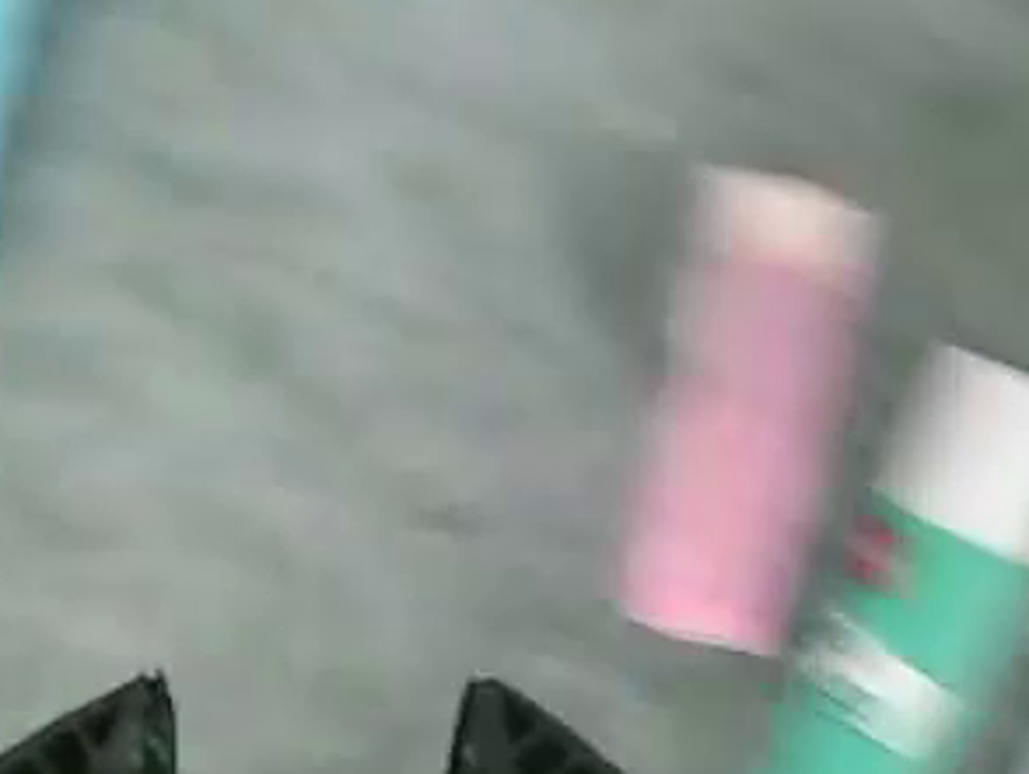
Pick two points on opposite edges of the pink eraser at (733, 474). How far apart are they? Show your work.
Actual size ≈ 6.1 cm
Edge pixels: (698, 644), (794, 181)
Size in pixels = sqrt((794 - 698)^2 + (644 - 181)^2) = 473 px
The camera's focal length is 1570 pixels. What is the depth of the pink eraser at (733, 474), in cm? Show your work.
Distance from the camera = focal length * actual size / size in pixels = 1570 * 6.1 / 473 = 20.2 cm
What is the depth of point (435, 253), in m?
0.21
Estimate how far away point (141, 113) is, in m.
0.20
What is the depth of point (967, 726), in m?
0.23
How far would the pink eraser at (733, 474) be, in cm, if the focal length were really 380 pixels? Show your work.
Distance from the camera = focal length * actual size / size in pixels = 380 * 6.1 / 473 = 4.9 cm
